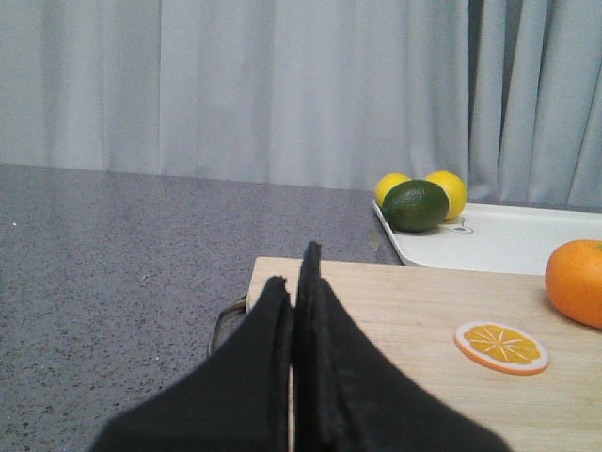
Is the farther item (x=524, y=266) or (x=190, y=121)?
(x=190, y=121)

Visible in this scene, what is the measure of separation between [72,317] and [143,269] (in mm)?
90

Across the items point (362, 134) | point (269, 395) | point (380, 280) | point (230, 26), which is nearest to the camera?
point (269, 395)

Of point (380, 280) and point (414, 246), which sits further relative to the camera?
point (414, 246)

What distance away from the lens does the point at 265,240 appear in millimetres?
513

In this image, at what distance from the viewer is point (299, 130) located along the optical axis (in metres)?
0.766

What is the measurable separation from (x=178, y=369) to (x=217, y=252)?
0.194 m

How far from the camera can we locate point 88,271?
0.405 meters

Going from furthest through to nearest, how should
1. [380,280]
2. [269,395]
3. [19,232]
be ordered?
1. [19,232]
2. [380,280]
3. [269,395]

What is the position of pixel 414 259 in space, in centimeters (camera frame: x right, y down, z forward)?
(11.9, 5.7, 48.6)

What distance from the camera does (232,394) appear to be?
0.218ft

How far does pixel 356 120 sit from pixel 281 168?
0.484 feet

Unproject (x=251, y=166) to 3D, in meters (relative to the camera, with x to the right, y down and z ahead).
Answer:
(-0.085, -0.066, 0.777)

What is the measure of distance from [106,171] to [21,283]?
16.79 inches

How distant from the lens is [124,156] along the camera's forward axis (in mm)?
759

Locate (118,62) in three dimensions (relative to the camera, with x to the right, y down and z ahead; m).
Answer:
(-0.283, -0.219, 0.715)

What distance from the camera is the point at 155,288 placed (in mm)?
383

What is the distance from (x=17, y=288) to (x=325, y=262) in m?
0.253

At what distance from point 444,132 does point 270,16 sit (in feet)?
1.106

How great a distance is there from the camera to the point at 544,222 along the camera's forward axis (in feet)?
2.206

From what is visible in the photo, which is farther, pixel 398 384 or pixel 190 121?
pixel 190 121

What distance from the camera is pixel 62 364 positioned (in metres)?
0.278

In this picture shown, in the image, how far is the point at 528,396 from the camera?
10.22 inches
